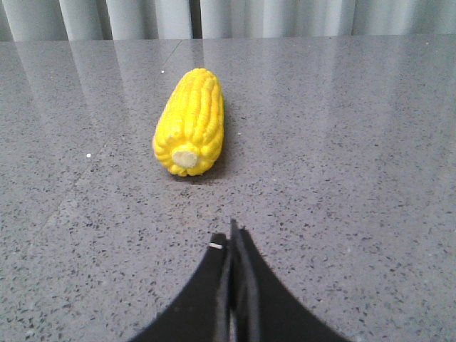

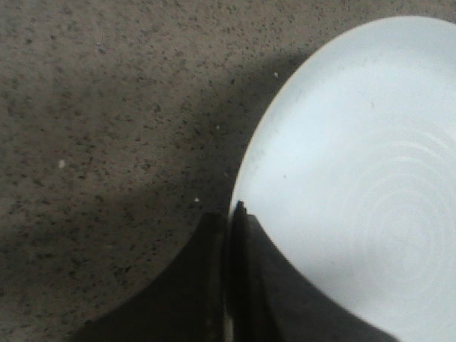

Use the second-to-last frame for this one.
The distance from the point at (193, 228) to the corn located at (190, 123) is 7.3 centimetres.
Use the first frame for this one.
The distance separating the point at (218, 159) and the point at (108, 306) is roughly 14.6 centimetres.
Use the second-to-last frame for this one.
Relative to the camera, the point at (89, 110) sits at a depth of 38.3 centimetres.
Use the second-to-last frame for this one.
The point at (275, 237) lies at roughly 20.7 centimetres from the camera.
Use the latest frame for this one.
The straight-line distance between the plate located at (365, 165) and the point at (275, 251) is 9.4 centimetres.
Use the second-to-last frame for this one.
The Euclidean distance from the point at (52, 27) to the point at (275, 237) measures 68.4 centimetres.
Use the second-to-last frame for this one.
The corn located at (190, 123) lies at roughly 24.3 centimetres from the camera.
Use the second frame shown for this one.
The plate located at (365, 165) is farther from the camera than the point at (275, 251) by 7.5 centimetres.
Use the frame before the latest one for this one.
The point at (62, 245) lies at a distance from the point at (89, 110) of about 21.1 centimetres.
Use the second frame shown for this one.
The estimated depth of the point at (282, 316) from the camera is 6.7 centimetres.
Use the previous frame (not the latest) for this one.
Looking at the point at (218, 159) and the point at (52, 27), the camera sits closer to the point at (218, 159).
